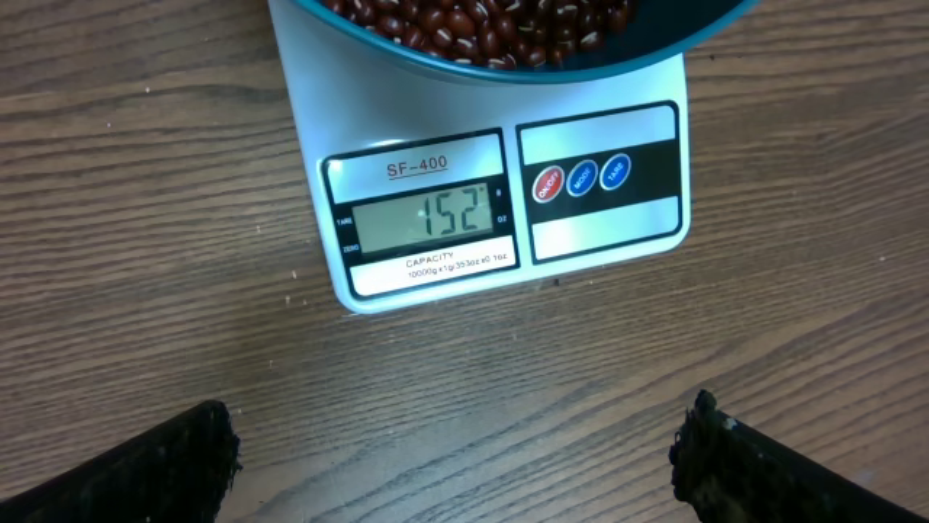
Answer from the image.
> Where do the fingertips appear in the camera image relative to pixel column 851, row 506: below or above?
above
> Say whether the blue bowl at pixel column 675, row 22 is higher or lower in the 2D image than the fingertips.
higher
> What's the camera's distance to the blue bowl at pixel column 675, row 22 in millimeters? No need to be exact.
126
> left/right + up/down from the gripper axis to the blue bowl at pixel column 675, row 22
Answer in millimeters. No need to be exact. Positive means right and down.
[57, -75]
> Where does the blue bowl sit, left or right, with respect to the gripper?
right
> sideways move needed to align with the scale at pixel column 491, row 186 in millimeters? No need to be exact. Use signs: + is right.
10
